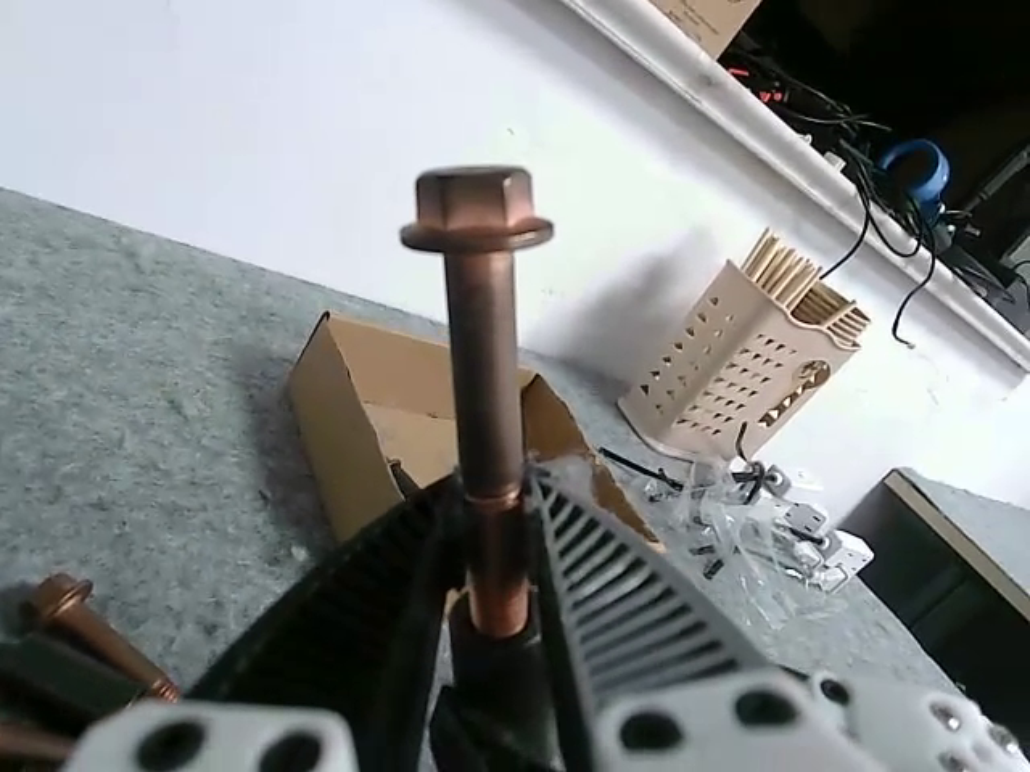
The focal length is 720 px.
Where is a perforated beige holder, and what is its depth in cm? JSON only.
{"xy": [766, 333], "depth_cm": 57.9}
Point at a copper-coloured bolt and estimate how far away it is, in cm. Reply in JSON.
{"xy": [26, 743], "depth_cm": 17.9}
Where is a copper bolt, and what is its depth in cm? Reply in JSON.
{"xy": [477, 216], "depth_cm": 10.0}
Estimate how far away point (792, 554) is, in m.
0.565
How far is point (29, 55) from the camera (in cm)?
35.4
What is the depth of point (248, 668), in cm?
8.7
